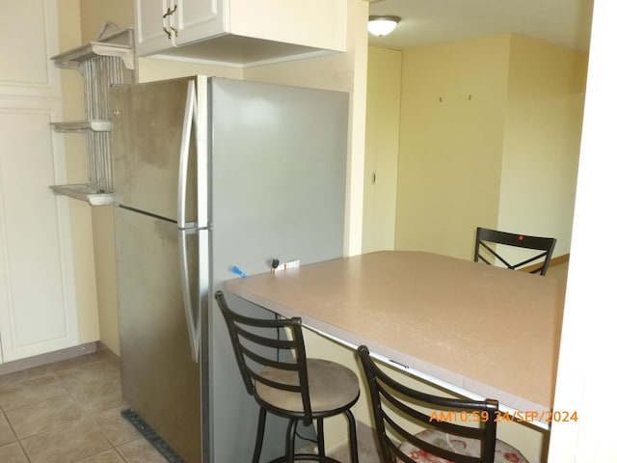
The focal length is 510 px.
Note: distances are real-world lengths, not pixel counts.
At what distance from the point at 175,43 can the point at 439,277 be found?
4.72ft

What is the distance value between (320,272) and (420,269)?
1.37 feet

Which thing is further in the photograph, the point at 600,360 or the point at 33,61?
the point at 33,61

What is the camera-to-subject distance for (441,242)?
518 cm

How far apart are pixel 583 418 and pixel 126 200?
1.99 metres

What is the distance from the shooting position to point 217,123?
1785 millimetres

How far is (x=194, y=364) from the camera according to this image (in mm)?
1986

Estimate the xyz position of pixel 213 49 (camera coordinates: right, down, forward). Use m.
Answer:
(-0.43, -0.82, 2.29)

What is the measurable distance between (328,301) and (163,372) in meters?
0.98

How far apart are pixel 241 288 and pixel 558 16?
3.48 meters

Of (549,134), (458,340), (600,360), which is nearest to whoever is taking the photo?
(600,360)

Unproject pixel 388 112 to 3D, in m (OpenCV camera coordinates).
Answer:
(0.81, -1.22, 5.20)

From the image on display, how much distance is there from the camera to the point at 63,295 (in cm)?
324

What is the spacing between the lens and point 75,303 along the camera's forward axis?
10.8 ft

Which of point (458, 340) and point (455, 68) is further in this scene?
point (455, 68)

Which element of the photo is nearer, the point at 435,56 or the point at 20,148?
the point at 20,148

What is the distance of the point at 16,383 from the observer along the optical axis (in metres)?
2.97

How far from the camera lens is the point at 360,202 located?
2.32 metres

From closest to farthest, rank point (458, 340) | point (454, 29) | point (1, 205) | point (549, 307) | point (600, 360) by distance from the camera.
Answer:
point (600, 360) < point (458, 340) < point (549, 307) < point (1, 205) < point (454, 29)

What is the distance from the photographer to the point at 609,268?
30.7 inches

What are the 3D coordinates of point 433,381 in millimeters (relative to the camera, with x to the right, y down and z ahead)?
(299, 359, 1218)

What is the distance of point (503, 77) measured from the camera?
457 cm

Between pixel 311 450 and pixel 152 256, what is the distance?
3.71 ft
